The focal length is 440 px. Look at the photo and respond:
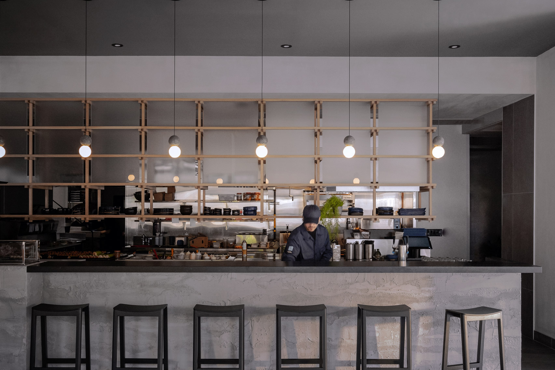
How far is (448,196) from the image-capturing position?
9.18 m

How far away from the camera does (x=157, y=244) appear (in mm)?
6912

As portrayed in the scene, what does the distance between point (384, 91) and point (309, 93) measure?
1051mm

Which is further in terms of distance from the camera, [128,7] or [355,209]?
[355,209]

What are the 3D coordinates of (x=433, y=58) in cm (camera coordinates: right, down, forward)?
(215, -174, 628)

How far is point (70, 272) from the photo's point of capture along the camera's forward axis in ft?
13.1

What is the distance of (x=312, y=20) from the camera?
4.99m

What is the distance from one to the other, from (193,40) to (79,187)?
2808mm

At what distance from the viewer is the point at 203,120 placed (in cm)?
650

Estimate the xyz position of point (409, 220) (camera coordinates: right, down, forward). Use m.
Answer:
(2.39, 0.65, 8.02)

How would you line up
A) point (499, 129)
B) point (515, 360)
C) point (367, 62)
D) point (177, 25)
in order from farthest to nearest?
1. point (499, 129)
2. point (367, 62)
3. point (177, 25)
4. point (515, 360)

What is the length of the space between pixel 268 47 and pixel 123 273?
11.3 feet

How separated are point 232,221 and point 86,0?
3911mm

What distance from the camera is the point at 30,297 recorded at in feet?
12.6

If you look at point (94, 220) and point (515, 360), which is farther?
point (94, 220)

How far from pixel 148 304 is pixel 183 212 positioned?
8.77 ft

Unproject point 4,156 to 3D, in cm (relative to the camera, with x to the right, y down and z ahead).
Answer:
(-381, -40, 604)

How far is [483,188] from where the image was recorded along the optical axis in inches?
357

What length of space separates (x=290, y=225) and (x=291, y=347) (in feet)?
11.4

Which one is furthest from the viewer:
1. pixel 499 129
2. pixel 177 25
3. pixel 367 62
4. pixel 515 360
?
pixel 499 129

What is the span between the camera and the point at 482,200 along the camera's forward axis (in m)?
9.06

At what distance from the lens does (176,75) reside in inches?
243
